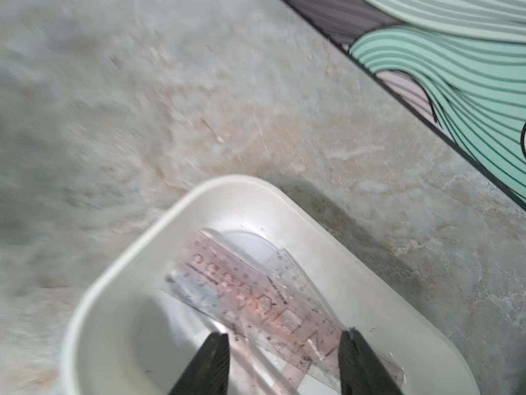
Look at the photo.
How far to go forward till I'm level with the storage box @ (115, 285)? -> 7.0 centimeters
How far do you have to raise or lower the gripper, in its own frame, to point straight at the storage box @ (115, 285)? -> 4.5 centimeters down
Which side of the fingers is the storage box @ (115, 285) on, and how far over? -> 10.7 centimeters to the left
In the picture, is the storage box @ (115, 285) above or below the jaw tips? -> above
